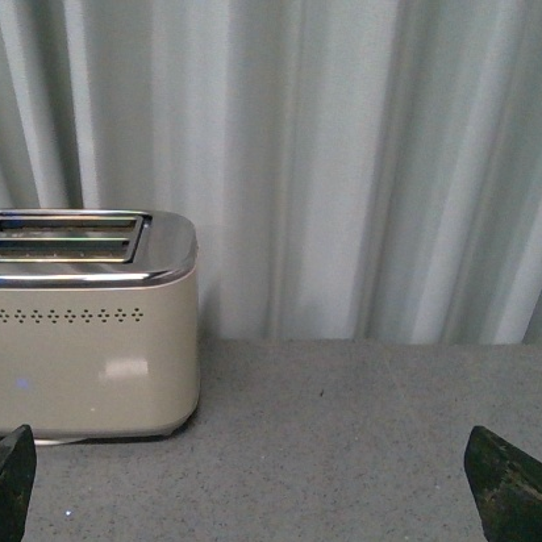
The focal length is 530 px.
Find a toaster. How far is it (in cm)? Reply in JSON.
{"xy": [54, 316], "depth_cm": 41.8}
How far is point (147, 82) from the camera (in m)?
0.55
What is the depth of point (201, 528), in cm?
42.0
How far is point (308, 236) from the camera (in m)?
0.63
